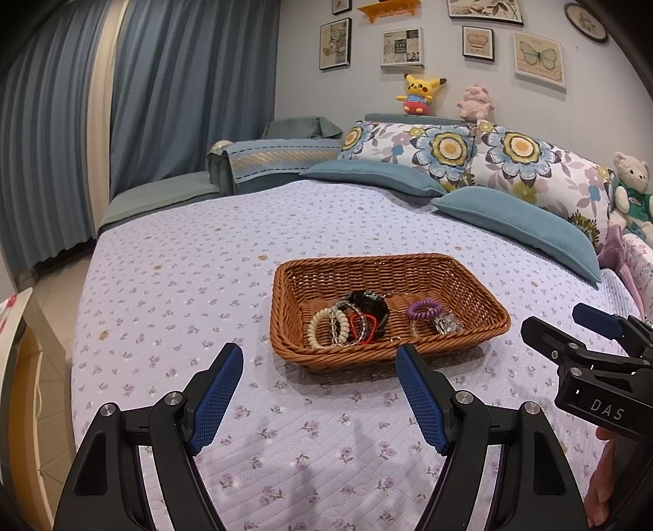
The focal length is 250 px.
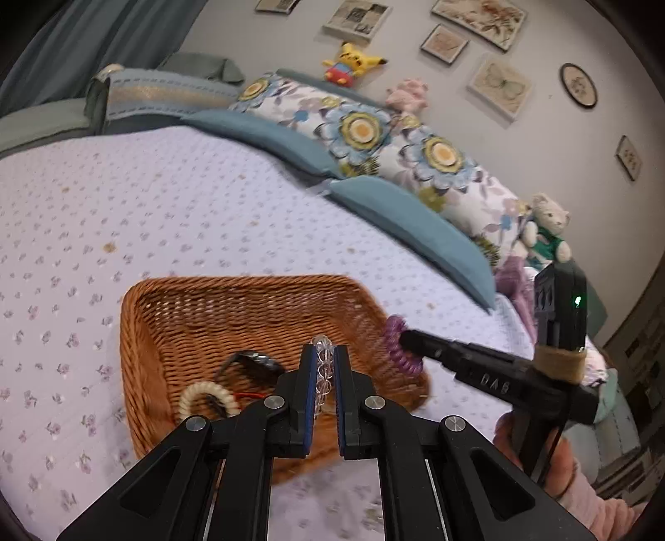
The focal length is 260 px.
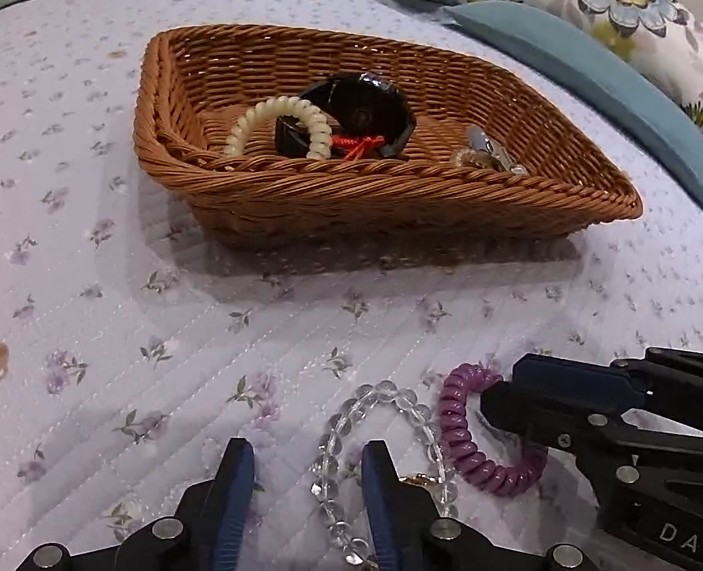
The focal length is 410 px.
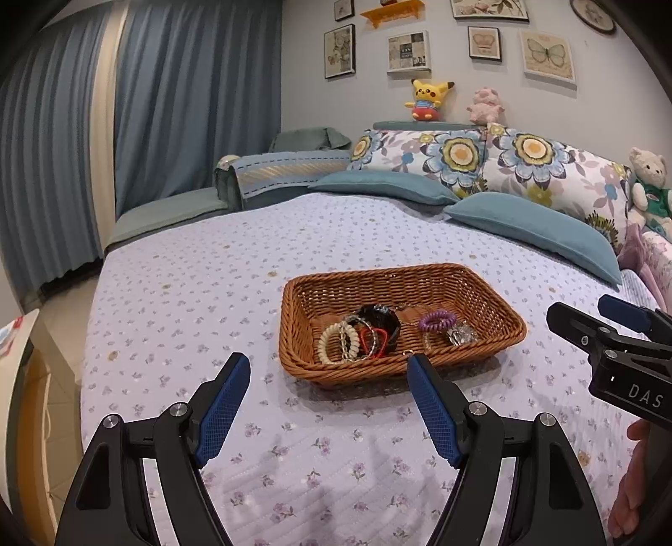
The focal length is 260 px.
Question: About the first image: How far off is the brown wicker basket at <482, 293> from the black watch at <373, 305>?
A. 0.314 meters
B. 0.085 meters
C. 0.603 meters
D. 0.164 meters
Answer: D.

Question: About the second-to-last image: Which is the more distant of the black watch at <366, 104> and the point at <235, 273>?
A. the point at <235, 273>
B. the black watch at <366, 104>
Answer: B.

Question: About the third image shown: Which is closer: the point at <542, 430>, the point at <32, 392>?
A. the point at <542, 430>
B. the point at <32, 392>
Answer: B.

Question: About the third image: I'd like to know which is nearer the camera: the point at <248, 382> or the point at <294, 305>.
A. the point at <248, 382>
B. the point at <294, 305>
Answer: A.

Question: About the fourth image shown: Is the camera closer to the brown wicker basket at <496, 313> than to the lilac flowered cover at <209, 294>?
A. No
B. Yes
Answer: B.

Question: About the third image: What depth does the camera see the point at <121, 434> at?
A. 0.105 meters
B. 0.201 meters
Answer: A.

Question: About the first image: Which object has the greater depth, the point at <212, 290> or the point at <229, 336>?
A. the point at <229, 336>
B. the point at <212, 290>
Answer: B.

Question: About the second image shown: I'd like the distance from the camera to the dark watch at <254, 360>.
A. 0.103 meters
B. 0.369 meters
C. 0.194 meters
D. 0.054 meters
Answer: C.

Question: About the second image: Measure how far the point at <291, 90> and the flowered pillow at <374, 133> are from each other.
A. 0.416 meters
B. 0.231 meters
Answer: A.

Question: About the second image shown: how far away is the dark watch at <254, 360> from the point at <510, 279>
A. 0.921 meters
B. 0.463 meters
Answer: A.

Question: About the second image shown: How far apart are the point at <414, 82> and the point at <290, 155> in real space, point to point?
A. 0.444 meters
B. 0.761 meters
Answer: B.

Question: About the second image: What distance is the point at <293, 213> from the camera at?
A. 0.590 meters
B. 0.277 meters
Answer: A.

